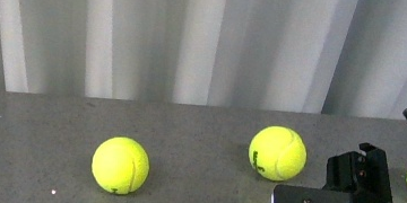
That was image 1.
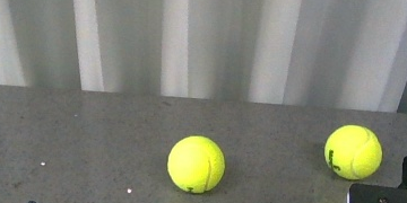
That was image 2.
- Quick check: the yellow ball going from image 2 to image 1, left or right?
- left
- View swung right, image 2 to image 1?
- yes
